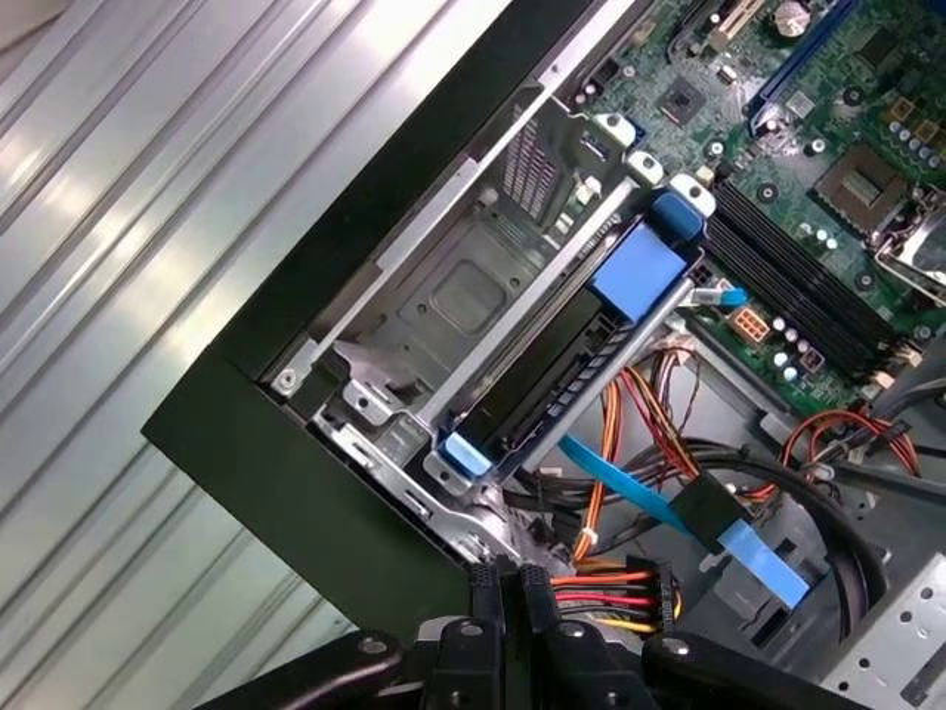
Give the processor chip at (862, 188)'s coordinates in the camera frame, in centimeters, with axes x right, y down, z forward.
(22.4, -10.0, 33.3)
